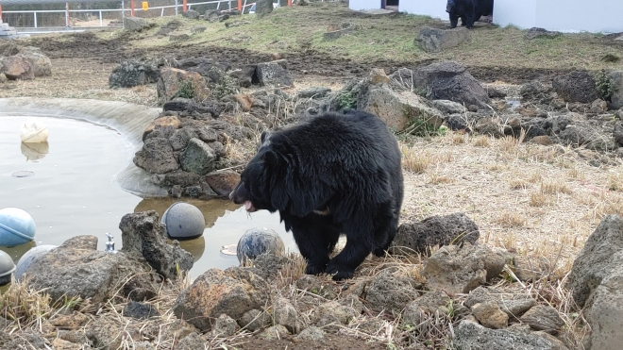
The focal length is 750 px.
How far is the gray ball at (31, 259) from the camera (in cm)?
594.1
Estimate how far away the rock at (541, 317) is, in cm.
399.0
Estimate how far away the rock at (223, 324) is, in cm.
405.9
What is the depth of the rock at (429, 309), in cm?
426.2
